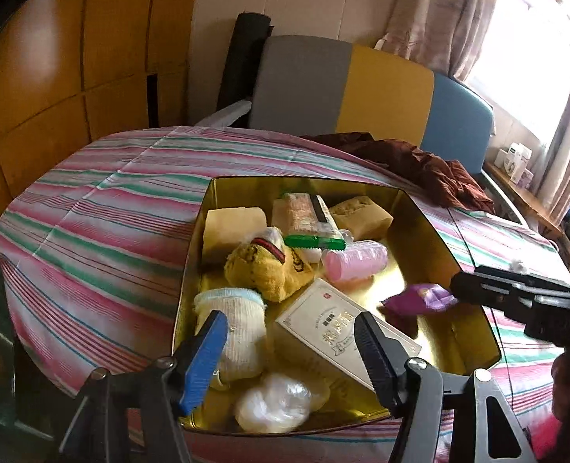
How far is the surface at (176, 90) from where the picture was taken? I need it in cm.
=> I'd say 105.8 centimeters.
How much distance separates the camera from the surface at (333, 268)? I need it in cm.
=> I'd say 23.5 centimeters.
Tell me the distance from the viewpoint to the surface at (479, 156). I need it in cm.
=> I'd estimate 82.8 centimeters.
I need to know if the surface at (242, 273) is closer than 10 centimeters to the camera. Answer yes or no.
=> No
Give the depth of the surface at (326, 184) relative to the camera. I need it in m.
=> Its depth is about 0.319 meters.
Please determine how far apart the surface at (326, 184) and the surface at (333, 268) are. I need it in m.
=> That's roughly 0.131 meters.
